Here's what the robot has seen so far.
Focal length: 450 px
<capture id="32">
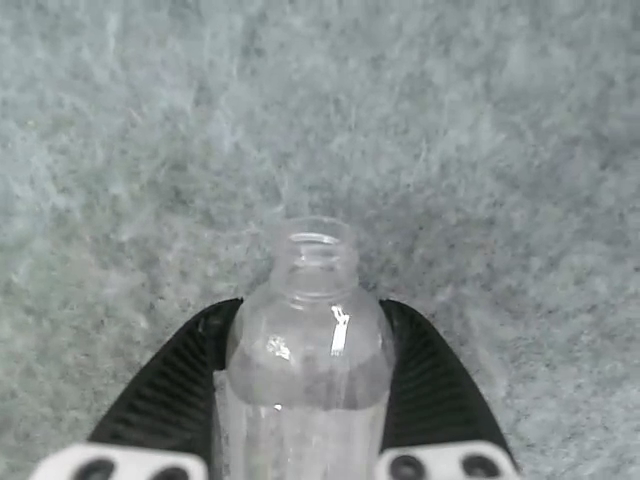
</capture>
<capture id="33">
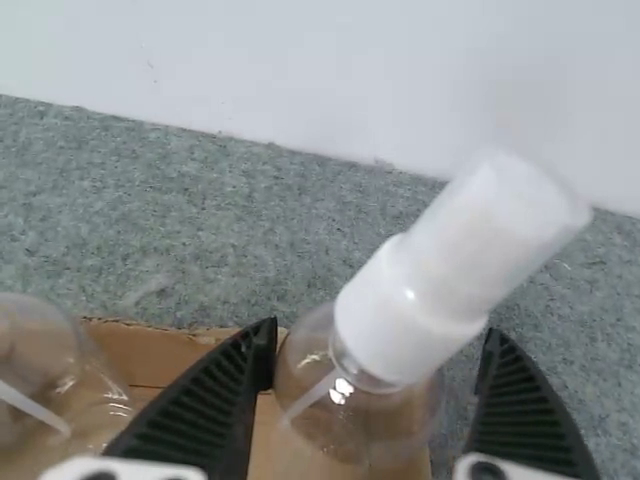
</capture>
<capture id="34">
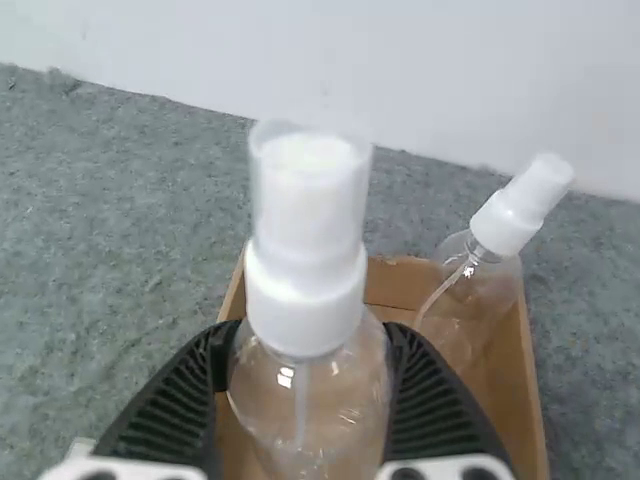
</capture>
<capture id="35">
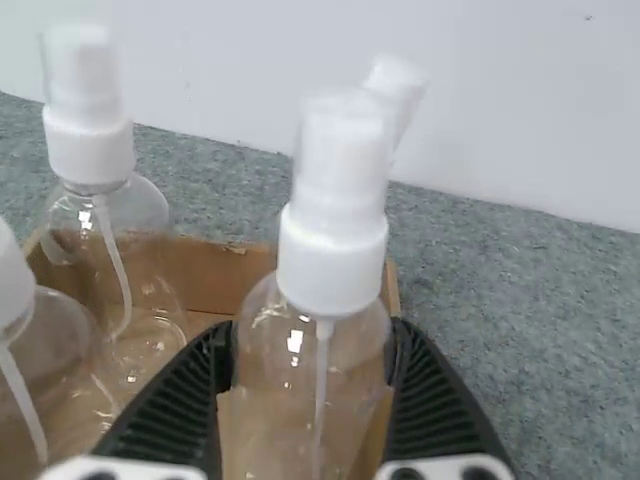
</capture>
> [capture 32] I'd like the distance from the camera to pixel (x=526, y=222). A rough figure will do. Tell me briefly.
Roughly 5 inches.
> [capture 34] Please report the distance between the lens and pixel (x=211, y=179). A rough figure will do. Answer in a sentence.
Pixel (x=211, y=179) sits about 15 inches away.
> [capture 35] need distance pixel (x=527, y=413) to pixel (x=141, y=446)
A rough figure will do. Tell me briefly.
Best guess: 9 inches.
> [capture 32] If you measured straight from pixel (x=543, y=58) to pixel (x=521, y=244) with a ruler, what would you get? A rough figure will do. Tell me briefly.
Around 2 inches, point to point.
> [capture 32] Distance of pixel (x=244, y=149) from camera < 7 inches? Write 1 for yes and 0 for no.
1
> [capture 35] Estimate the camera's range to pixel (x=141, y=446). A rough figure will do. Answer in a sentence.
Its depth is about 3 inches.
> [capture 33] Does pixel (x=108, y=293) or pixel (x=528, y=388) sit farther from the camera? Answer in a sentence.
That would be pixel (x=108, y=293).
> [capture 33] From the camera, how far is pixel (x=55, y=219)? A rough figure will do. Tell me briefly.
11 inches from the camera.
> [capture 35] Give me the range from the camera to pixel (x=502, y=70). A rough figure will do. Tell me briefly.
Close to 11 inches.
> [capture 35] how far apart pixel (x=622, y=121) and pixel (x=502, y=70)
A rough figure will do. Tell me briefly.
About 3 inches apart.
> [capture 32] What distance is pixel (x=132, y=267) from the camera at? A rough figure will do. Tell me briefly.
About 5 inches.
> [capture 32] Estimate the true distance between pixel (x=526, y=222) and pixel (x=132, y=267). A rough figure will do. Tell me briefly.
4 inches
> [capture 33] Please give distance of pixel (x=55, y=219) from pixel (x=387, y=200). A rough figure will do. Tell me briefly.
Straight line: 8 inches.
